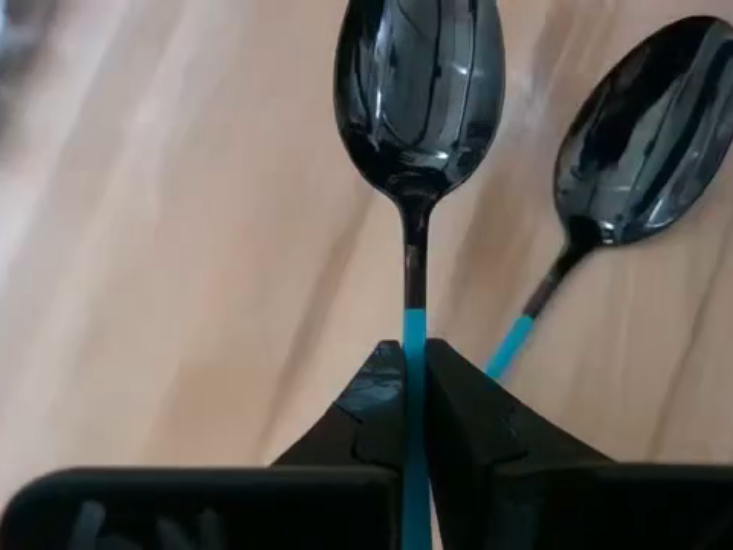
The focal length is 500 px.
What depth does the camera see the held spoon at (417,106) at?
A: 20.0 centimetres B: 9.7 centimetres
B: 9.7 centimetres
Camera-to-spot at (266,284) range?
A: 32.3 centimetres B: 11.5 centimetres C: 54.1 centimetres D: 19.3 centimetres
D: 19.3 centimetres
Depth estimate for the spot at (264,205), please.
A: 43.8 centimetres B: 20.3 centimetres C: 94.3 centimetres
B: 20.3 centimetres
